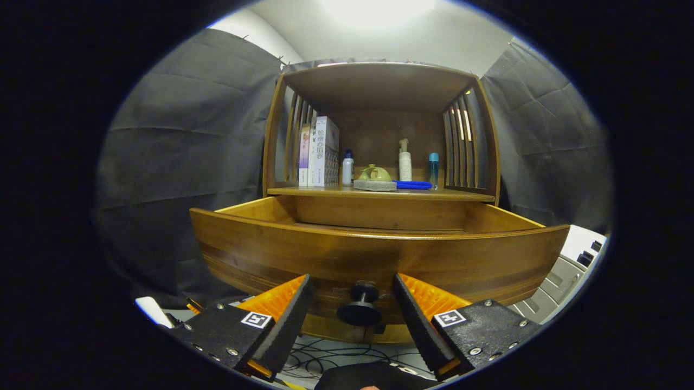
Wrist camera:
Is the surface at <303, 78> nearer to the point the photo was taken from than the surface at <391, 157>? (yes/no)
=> Yes.
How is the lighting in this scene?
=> The scene is lit from above by a bright ceiling light that looks washed out at the top of the picture.
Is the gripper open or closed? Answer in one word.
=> Open
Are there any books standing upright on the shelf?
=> Yes, a few thick books stand upright at the left side of the shelf.
